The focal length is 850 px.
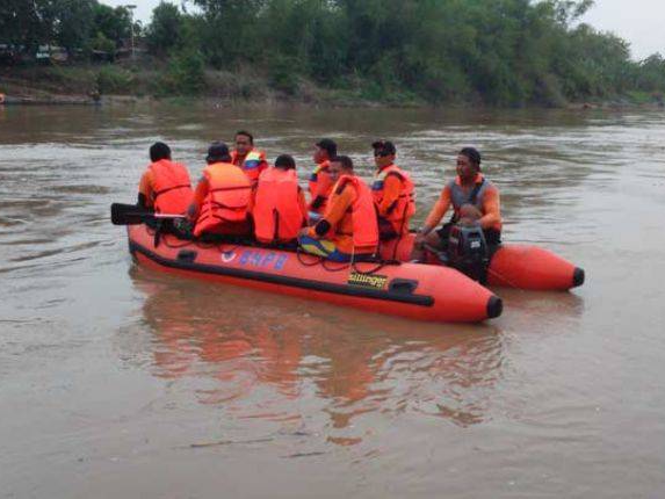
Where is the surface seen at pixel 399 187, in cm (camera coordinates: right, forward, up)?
(52, 660, 48)

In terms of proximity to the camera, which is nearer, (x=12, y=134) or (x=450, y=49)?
(x=12, y=134)

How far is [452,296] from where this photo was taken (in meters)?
5.84

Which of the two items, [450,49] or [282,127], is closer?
[282,127]

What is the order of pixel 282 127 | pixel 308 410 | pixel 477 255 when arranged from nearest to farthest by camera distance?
1. pixel 308 410
2. pixel 477 255
3. pixel 282 127

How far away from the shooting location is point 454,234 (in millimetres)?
6587

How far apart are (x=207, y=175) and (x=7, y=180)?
6768 mm

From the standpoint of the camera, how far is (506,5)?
56.7 metres

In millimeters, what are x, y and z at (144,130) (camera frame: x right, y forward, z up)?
(-5089, 23152, 3222)

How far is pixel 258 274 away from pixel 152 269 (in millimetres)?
1243

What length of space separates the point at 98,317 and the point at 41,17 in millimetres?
33783

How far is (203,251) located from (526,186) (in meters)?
7.67

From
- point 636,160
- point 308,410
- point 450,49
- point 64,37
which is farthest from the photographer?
point 450,49

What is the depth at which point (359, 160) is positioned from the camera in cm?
1694

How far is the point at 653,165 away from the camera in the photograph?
16887mm

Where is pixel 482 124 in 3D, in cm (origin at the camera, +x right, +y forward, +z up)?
(556, 3137, 464)

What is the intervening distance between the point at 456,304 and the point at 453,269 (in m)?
0.43

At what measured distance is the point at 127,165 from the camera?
50.1 feet

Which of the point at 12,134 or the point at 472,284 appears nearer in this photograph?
the point at 472,284

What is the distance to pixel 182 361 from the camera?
16.7 ft

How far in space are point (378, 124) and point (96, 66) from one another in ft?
55.1

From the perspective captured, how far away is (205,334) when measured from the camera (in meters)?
5.64

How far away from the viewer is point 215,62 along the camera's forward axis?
44648 mm
